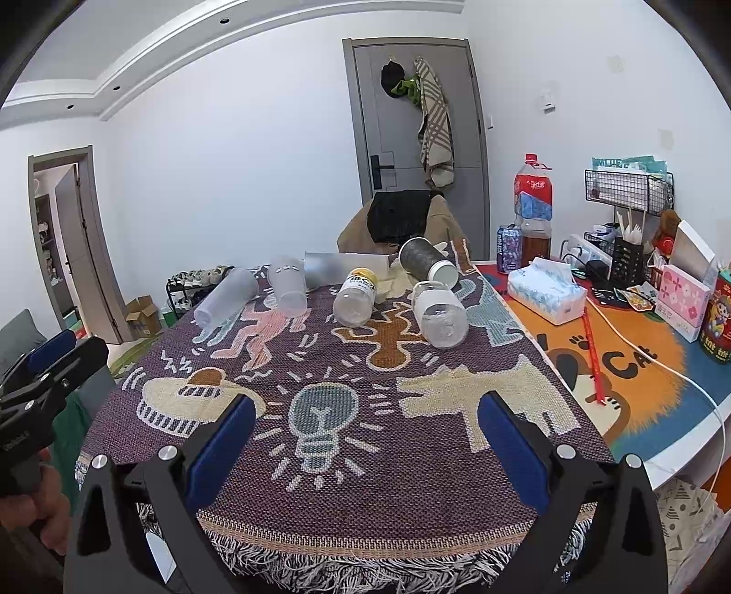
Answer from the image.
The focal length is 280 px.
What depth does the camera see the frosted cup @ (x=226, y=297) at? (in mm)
542
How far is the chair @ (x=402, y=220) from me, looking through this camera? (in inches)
44.2
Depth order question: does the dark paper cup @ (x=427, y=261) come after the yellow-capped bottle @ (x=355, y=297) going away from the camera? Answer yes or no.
yes
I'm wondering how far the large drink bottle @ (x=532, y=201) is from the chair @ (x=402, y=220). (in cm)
64.0
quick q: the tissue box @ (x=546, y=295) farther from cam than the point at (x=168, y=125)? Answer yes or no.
no
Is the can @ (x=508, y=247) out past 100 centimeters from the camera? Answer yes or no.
no
